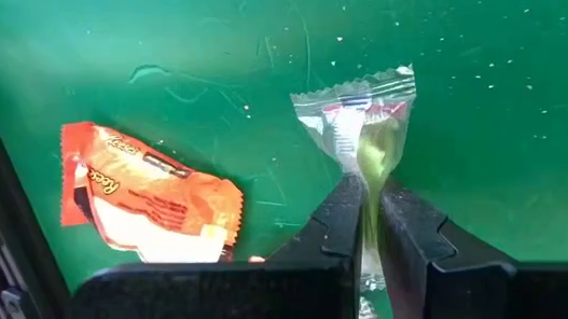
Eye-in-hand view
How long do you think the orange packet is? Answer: 8.2 centimetres.
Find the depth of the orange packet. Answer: 13.9 centimetres.
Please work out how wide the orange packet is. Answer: 4.5 centimetres.
